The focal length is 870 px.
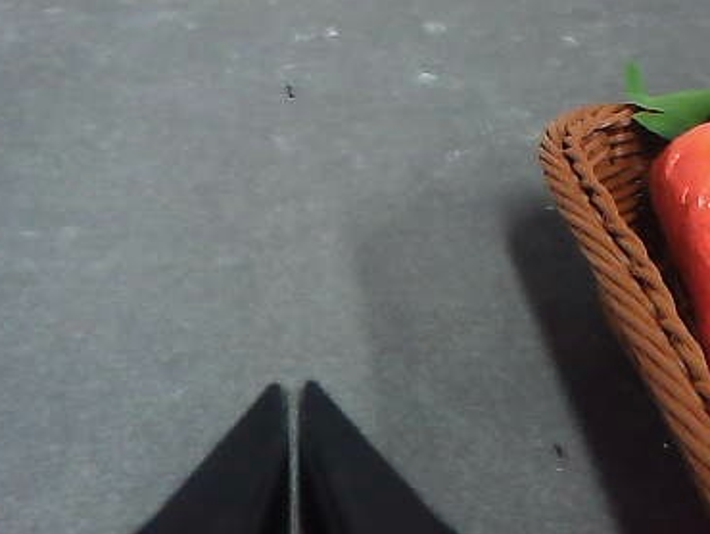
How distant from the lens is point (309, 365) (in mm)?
309

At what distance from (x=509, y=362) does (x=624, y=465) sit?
0.171 feet

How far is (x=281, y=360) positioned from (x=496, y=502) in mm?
89

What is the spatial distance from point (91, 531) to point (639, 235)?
0.204m

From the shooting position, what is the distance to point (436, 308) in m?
0.335

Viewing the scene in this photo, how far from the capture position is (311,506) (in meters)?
0.106

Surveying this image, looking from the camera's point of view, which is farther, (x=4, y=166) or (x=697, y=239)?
(x=4, y=166)

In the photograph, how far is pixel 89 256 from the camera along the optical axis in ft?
1.170

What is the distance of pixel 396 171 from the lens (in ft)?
1.360

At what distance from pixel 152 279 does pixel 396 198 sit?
0.117 meters

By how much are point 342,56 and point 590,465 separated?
0.315 m

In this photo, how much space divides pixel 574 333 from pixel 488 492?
8.2 centimetres

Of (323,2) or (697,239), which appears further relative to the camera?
(323,2)

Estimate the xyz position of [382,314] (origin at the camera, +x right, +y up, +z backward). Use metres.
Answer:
(0.010, -0.018, -0.332)

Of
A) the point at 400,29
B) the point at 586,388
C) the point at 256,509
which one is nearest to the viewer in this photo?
the point at 256,509

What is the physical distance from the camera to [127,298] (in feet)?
1.104

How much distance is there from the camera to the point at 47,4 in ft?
1.935

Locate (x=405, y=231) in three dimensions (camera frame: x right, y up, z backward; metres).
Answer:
(0.022, 0.015, -0.375)

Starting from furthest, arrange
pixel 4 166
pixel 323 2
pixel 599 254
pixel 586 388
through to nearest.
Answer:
pixel 323 2
pixel 4 166
pixel 586 388
pixel 599 254

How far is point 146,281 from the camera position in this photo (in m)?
0.345

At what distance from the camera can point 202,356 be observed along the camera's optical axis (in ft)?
1.023

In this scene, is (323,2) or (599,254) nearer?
(599,254)

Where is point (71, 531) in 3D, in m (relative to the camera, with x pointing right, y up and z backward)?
(-0.081, -0.075, -0.254)
